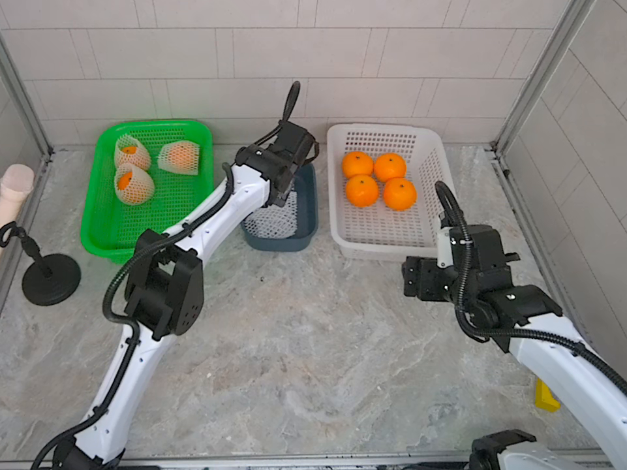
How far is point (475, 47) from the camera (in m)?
1.050
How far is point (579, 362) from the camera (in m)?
0.502
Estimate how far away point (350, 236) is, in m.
1.053
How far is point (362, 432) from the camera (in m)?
0.805
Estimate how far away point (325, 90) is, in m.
1.148
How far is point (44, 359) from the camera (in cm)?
87.5
